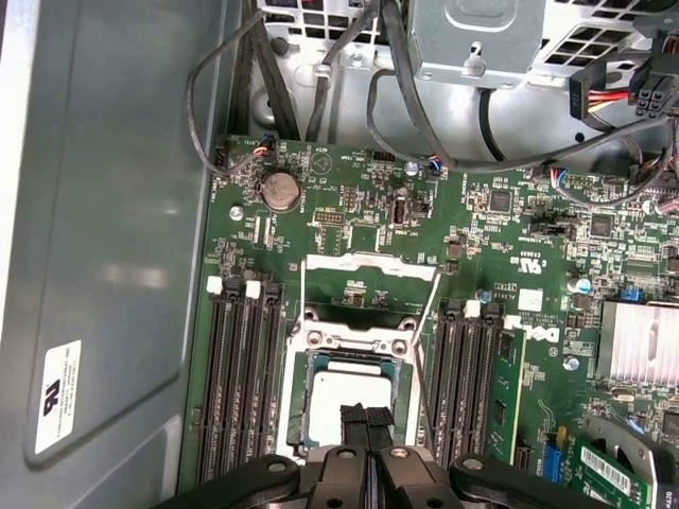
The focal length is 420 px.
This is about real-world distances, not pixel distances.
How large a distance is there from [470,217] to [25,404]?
210 mm

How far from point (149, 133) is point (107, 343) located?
8.1 cm

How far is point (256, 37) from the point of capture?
0.784ft

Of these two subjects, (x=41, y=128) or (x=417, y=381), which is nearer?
(x=41, y=128)

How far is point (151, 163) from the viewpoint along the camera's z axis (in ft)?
0.551

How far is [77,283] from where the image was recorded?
0.128 meters

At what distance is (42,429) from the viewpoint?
0.119 meters

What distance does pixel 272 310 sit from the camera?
0.754 feet

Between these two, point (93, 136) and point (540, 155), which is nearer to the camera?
point (93, 136)

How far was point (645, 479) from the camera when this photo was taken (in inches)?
6.54

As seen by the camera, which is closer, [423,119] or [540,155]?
[423,119]

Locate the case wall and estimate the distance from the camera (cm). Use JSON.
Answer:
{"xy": [118, 234], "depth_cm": 14.9}

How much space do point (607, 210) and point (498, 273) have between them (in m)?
0.072

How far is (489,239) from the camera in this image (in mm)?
234

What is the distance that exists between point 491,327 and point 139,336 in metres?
0.171

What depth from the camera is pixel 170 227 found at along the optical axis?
0.638 ft

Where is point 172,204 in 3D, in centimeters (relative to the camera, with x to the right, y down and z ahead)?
(-7.8, -2.6, 19.4)

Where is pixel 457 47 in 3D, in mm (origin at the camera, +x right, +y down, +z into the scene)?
(44, -79, 154)
